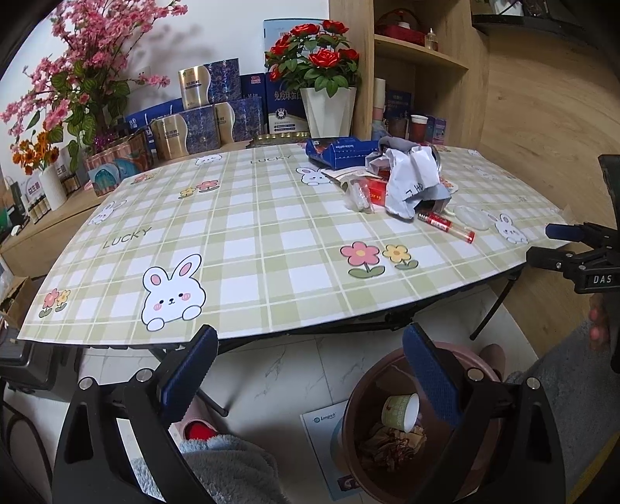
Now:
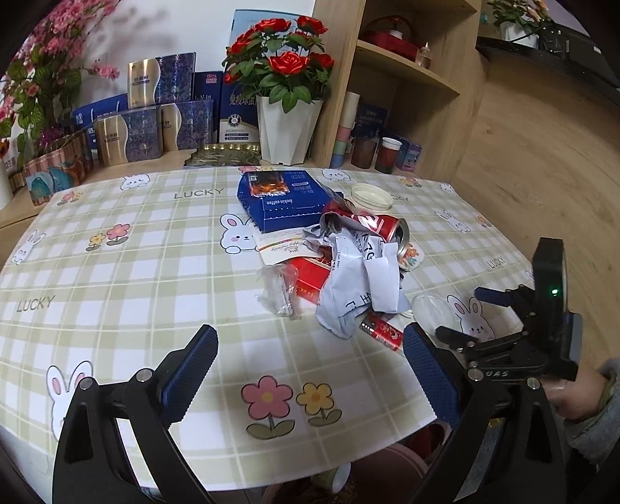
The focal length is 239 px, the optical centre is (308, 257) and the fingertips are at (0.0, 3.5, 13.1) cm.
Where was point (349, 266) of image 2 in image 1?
[403, 164]
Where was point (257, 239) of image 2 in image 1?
[330, 174]
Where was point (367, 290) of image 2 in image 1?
[418, 181]
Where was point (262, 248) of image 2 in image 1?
[336, 176]
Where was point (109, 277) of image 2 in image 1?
[209, 206]
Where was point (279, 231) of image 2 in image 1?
[347, 168]
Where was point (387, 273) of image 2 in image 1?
[430, 164]
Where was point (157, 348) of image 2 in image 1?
[265, 235]
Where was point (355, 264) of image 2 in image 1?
[407, 162]
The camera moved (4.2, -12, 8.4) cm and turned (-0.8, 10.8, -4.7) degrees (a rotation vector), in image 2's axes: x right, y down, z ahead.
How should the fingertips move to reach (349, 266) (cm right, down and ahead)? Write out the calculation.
Match in image 1: (403, 164)
Lens distortion: too large to triangulate
Depth ≈ 19.8 cm
Right of the camera = (x − centre x) × depth / focal length = (349 − 308) × 19.8 / 239 = 3.4 cm
Down from the camera = (y − centre y) × depth / focal length = (266 − 257) × 19.8 / 239 = 0.7 cm
From the fingertips = (right, down, depth) − fingertips = (3.4, 0.7, 19.8) − (0.0, 3.5, 13.1) = (3.4, -2.8, 6.7) cm
Between the fingers? no
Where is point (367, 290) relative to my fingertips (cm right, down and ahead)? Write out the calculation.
Match in image 1: (418, 181)
Lens distortion: too large to triangulate
Depth ≈ 20.6 cm
Right of the camera = (x − centre x) × depth / focal length = (367 − 308) × 20.6 / 239 = 5.1 cm
Down from the camera = (y − centre y) × depth / focal length = (290 − 257) × 20.6 / 239 = 2.8 cm
From the fingertips = (right, down, depth) − fingertips = (5.1, 2.8, 20.6) − (0.0, 3.5, 13.1) = (5.1, -0.7, 7.5) cm
Between the fingers? no
